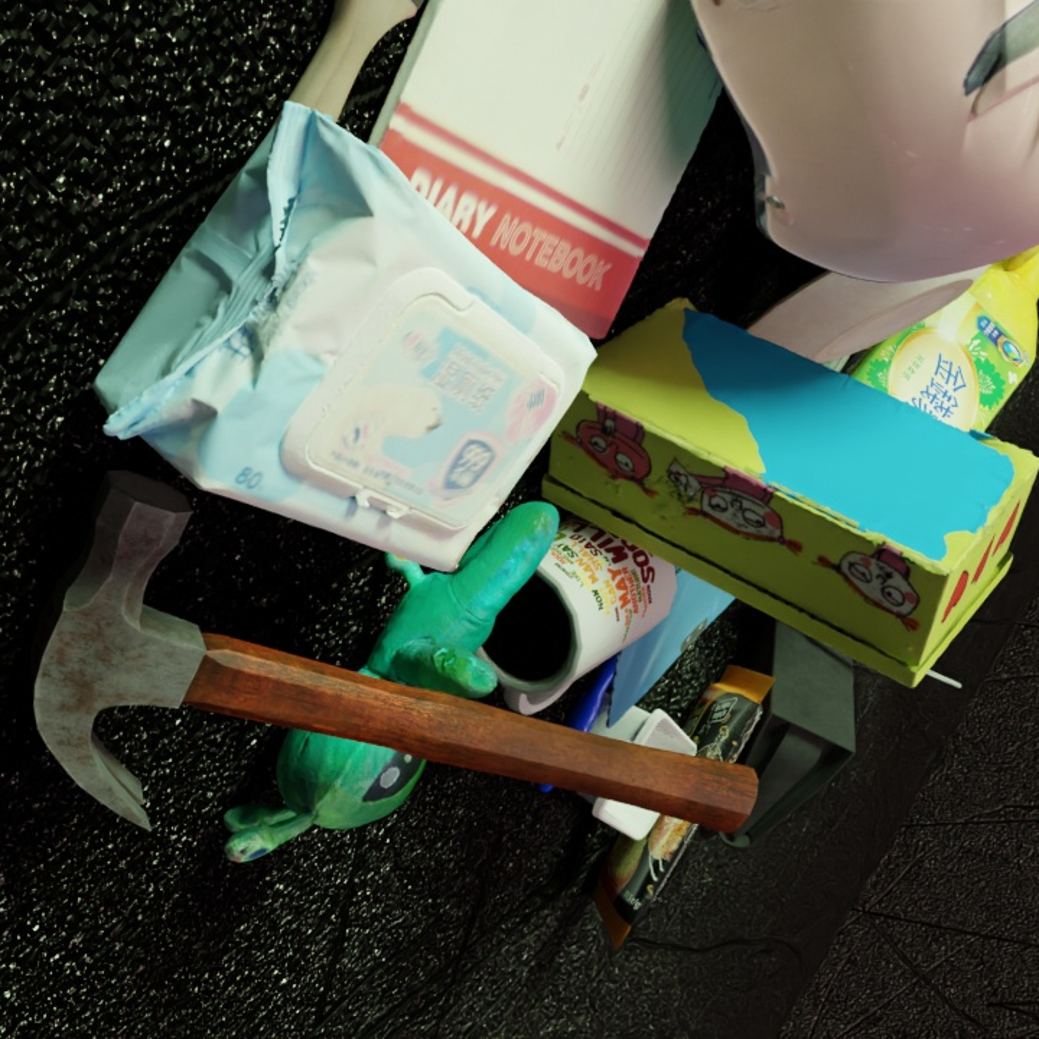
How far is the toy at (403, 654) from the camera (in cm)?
57.3
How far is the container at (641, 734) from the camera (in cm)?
91.8
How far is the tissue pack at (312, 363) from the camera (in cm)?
44.9
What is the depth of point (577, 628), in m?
0.651
